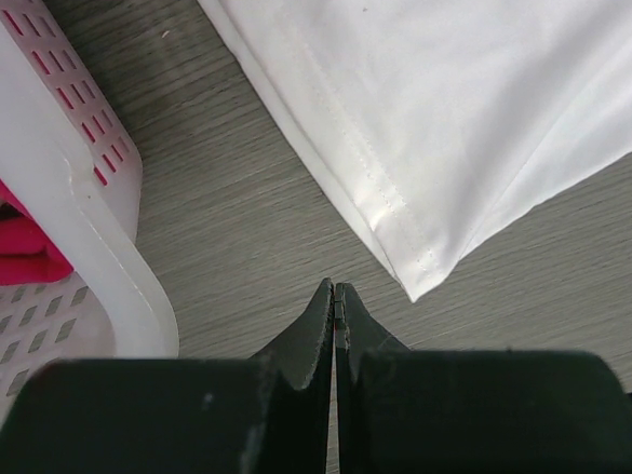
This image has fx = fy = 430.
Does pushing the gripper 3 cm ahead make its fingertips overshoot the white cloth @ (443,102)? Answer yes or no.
no
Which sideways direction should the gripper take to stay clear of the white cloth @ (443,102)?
left
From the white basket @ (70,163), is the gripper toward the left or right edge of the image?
right
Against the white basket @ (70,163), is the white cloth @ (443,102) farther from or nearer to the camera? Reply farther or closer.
farther
